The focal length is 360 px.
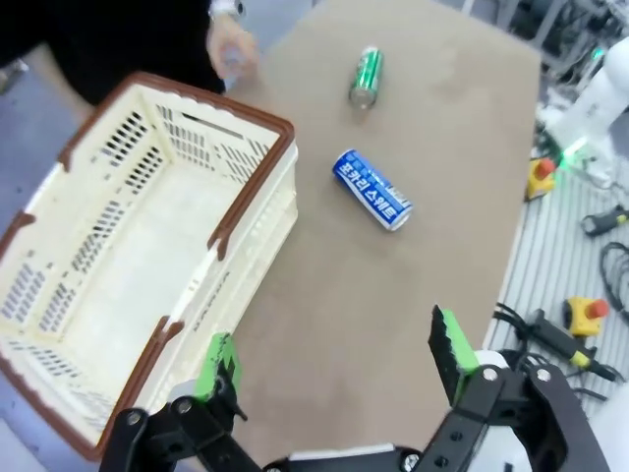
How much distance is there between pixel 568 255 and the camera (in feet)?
2.206

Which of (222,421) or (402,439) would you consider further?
(402,439)

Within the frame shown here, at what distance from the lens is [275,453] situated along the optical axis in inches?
16.10

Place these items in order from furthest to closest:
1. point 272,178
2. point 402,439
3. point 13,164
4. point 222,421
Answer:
point 13,164
point 402,439
point 272,178
point 222,421

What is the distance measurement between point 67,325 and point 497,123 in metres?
0.872

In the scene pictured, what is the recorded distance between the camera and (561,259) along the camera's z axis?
669 mm

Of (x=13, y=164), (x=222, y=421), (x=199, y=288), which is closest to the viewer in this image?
(x=222, y=421)

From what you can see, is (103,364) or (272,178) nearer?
(272,178)

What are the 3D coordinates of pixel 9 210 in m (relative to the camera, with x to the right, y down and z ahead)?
(-1.545, -0.155, 1.314)

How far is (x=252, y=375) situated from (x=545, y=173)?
706mm

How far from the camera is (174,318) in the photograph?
0.281m

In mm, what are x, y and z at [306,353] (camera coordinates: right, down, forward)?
(-12, 151, 463)

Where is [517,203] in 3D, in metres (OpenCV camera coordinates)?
(0.361, -0.069, 0.563)

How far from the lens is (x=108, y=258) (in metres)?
0.505

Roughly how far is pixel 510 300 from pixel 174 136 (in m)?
0.681

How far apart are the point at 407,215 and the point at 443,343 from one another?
0.408 metres

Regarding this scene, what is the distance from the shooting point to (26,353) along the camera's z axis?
318mm

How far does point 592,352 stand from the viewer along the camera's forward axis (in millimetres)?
537

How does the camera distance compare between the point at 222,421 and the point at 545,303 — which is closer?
the point at 222,421

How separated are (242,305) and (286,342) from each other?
79 mm

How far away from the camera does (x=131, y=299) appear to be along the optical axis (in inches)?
18.98

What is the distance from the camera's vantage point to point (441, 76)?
2.239ft

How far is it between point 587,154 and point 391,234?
0.653 meters
